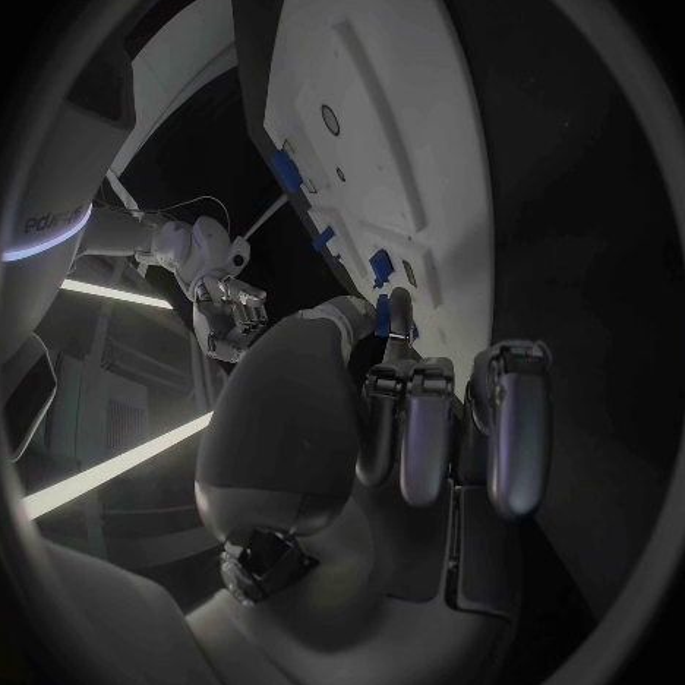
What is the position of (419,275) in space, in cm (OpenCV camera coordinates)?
(6.5, -4.6, 15.9)

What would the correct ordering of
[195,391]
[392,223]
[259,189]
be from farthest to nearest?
[195,391] > [259,189] > [392,223]

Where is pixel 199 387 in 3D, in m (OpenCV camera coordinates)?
(-1.599, 0.400, 1.888)

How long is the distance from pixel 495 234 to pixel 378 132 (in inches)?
3.12

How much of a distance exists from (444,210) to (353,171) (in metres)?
0.08

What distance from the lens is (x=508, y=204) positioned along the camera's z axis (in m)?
0.06

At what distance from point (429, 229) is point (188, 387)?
2.55m

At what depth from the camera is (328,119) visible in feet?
0.38

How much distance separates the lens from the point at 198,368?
1.97 m

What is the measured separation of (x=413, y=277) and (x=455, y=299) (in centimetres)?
4.4

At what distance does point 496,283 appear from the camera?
0.325ft

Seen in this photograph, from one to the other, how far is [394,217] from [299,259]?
49.76 inches

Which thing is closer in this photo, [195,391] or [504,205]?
[504,205]

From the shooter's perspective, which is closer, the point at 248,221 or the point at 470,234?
the point at 470,234

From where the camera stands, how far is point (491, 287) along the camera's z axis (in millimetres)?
100

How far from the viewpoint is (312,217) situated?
0.36 m

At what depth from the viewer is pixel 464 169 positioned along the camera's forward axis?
67 millimetres

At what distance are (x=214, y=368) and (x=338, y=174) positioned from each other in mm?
2419

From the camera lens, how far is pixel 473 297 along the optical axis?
11.9 centimetres

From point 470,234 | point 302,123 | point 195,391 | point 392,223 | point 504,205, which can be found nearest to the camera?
point 504,205

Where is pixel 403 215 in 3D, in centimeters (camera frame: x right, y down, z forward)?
(4.1, -7.0, 12.3)

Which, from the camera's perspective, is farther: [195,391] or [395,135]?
[195,391]

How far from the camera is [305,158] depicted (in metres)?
0.20
